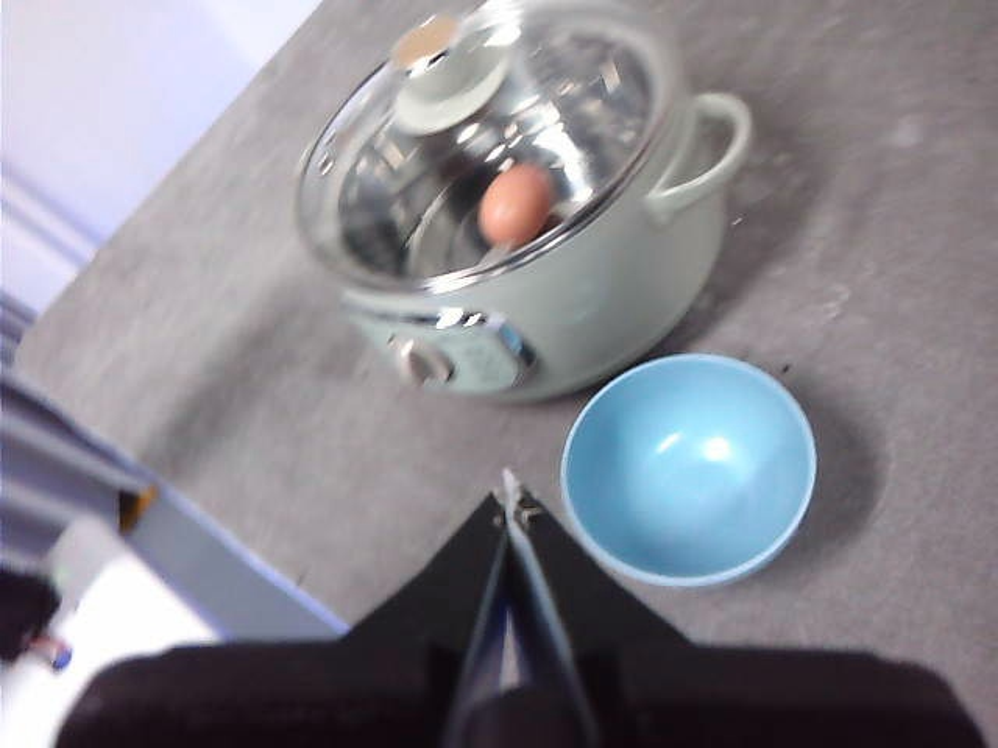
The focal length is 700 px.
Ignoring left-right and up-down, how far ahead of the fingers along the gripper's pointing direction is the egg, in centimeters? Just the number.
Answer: 33.1
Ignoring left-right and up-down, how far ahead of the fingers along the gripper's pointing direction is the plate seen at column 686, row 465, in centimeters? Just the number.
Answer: 22.1
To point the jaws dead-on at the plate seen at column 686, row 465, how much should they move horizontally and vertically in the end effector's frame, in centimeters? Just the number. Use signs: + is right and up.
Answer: [9.6, -11.2]
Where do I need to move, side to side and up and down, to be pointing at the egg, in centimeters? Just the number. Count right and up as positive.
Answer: [0.5, 1.0]
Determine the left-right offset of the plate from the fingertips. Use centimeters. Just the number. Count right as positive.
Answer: 9.6
